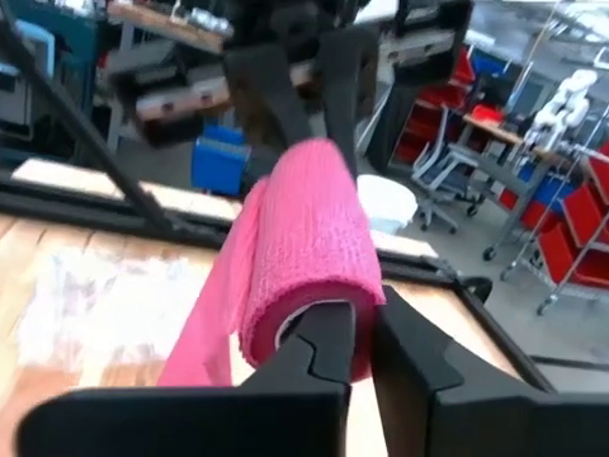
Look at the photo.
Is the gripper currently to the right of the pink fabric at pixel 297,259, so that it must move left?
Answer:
yes
